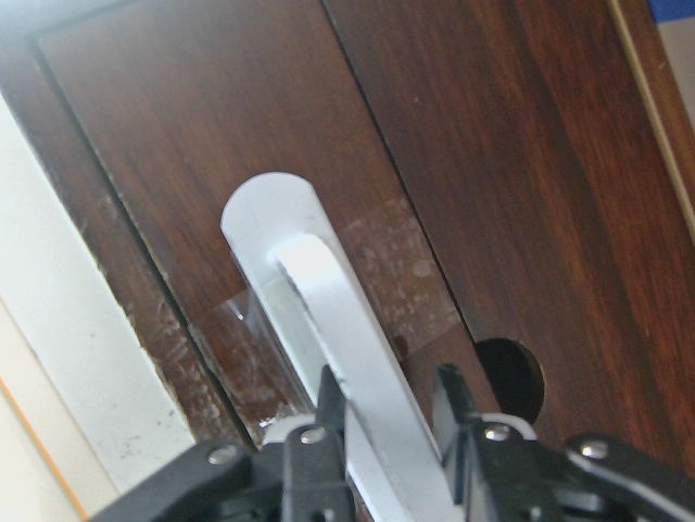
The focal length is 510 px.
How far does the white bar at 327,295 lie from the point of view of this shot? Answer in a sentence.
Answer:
The white bar at 327,295 lies at roughly 137 millimetres from the camera.
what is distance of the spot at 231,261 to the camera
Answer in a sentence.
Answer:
By my estimate, the spot at 231,261 is 151 millimetres from the camera.
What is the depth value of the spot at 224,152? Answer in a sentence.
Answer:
The estimated depth of the spot at 224,152 from the camera is 149 millimetres.
